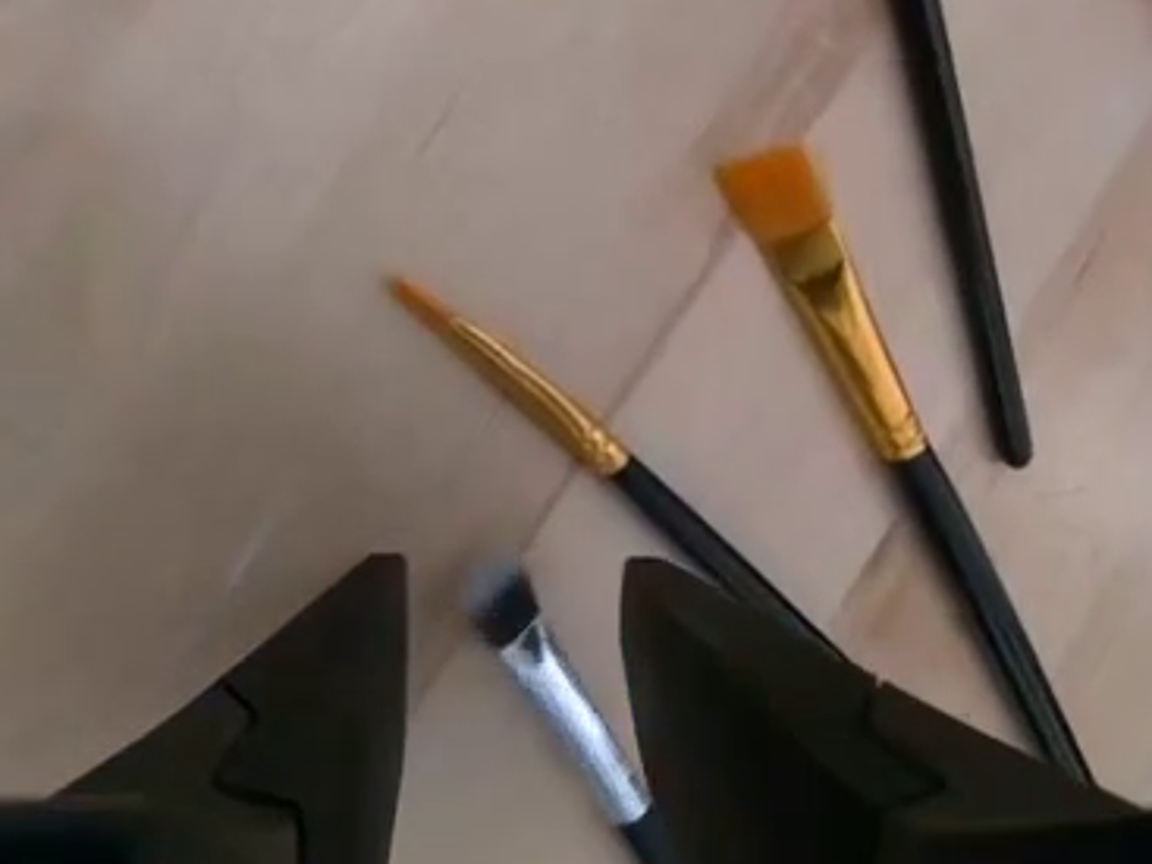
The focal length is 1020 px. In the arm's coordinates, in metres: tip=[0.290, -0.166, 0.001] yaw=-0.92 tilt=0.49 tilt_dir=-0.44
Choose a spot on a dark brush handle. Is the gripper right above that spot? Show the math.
Dark brush handle: pixel (924, 475)
Going straight down, the gripper lands at: (487, 593)
Error right in the picture ≈ 0.063 m
Error up in the picture ≈ 0.010 m
Picture right, in the arm's axes = (cos(yaw), sin(yaw)) = (cos(-0.92), sin(-0.92)) = (0.606, -0.796)
Picture up, in the arm's axes = (-sin(yaw), cos(yaw)) = (0.796, 0.606)
Move = error right * picture right + error up * picture up = 0.063 * (0.606, -0.796) + 0.010 * (0.796, 0.606) = (0.046, -0.044) m
Goal = tip + move = (0.290, -0.166) + (0.046, -0.044) = (0.336, -0.210) m
Distance to move = sqrt(0.046^2 + (-0.044)^2) = 0.064 m
Lined up (within 0.02 m)? 0.064 >= 0.02, so no
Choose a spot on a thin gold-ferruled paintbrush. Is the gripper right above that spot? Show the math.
Thin gold-ferruled paintbrush: pixel (776, 199)
Going straight down, the gripper lands at: (487, 593)
Error right in the picture ≈ 0.037 m
Error up in the picture ≈ 0.045 m
Picture right, in the arm's axes = (cos(yaw), sin(yaw)) = (cos(-0.92), sin(-0.92)) = (0.606, -0.796)
Picture up, in the arm's axes = (-sin(yaw), cos(yaw)) = (0.796, 0.606)
Move = error right * picture right + error up * picture up = 0.037 * (0.606, -0.796) + 0.045 * (0.796, 0.606) = (0.058, -0.002) m
Goal = tip + move = (0.290, -0.166) + (0.058, -0.002) = (0.348, -0.168) m
Distance to move = sqrt(0.058^2 + (-0.002)^2) = 0.058 m
Lined up (within 0.02 m)? 0.058 >= 0.02, so no
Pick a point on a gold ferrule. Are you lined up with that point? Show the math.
Gold ferrule: pixel (811, 256)
Going straight down, the gripper lands at: (487, 593)
Error right in the picture ≈ 0.042 m
Error up in the picture ≈ 0.038 m
Picture right, in the arm's axes = (cos(yaw), sin(yaw)) = (cos(-0.92), sin(-0.92)) = (0.606, -0.796)
Picture up, in the arm's axes = (-sin(yaw), cos(yaw)) = (0.796, 0.606)
Move = error right * picture right + error up * picture up = 0.042 * (0.606, -0.796) + 0.038 * (0.796, 0.606) = (0.056, -0.010) m
Goal = tip + move = (0.290, -0.166) + (0.056, -0.010) = (0.346, -0.176) m
Distance to move = sqrt(0.056^2 + (-0.010)^2) = 0.057 m
Lined up (within 0.02 m)? 0.057 >= 0.02, so no
